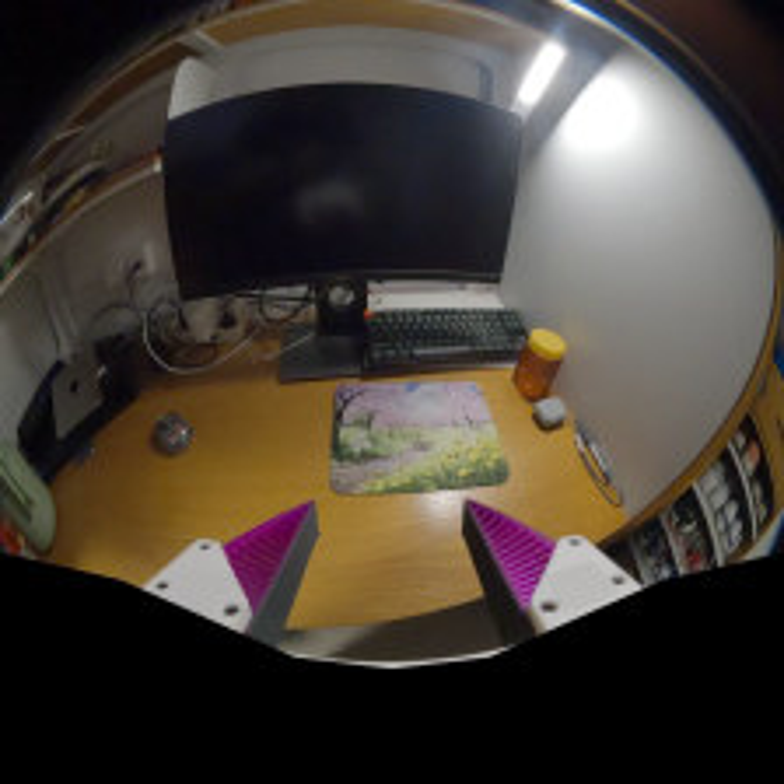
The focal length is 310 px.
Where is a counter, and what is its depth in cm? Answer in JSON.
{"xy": [246, 491], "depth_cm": 38.4}
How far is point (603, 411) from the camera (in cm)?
44.5
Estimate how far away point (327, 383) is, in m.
0.547
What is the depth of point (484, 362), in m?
0.599
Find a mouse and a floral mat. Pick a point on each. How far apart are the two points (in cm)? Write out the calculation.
Mouse: at (551, 411), depth ≈ 49.6 cm
Floral mat: at (428, 435), depth ≈ 47.9 cm
Offset in the image plane ≈ 22.9 cm
Depth offset = 49.6 - 47.9 = 1.7 cm
Straight-line distance = √(offset in the image plane² + depth offset²) = √(22.9² + 1.7²) = 23.0 cm
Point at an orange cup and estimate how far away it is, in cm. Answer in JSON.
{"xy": [537, 362], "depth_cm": 51.1}
